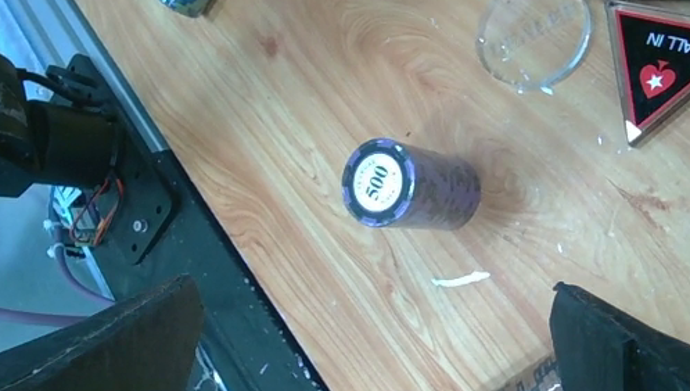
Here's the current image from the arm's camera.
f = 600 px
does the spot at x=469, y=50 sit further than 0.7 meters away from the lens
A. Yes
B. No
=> B. No
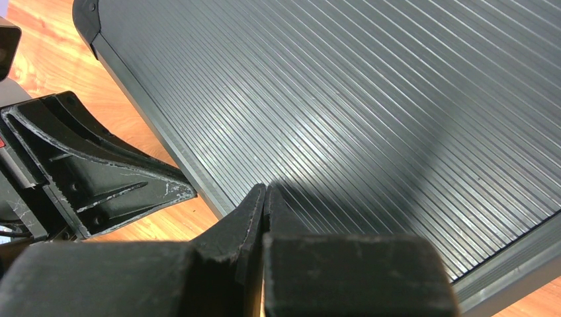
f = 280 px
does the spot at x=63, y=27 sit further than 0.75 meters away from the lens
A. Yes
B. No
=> B. No
